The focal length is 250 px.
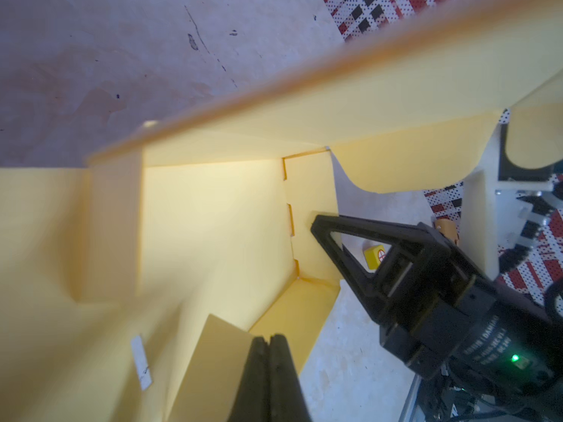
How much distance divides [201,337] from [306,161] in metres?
0.137

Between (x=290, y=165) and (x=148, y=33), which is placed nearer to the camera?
(x=290, y=165)

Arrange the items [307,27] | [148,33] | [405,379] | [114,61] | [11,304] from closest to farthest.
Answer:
1. [11,304]
2. [114,61]
3. [148,33]
4. [405,379]
5. [307,27]

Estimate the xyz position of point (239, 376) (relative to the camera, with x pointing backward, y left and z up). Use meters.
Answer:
(-0.099, 0.017, -0.060)

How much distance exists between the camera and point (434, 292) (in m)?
0.156

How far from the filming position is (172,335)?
0.386 feet

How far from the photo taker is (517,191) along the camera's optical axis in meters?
0.156

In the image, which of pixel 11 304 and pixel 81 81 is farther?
pixel 81 81

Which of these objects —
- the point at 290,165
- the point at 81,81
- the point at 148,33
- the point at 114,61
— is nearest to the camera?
the point at 290,165

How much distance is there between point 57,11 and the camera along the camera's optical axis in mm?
231

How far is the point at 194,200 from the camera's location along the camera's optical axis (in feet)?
0.398

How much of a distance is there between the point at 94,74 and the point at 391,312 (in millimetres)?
322

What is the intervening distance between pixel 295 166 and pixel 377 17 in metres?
0.541

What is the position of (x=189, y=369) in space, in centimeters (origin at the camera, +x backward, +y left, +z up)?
(-10.9, 4.0, -6.3)

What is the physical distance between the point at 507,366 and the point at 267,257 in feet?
0.506

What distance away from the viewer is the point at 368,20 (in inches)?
22.45

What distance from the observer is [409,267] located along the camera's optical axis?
0.567 feet

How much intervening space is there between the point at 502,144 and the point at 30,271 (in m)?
0.216

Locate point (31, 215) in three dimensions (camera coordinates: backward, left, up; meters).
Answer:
(-0.065, 0.067, -0.001)

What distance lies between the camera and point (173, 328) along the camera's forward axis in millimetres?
118

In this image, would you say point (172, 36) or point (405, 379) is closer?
point (172, 36)

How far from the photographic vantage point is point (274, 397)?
67 millimetres

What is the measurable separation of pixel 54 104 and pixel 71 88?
22mm
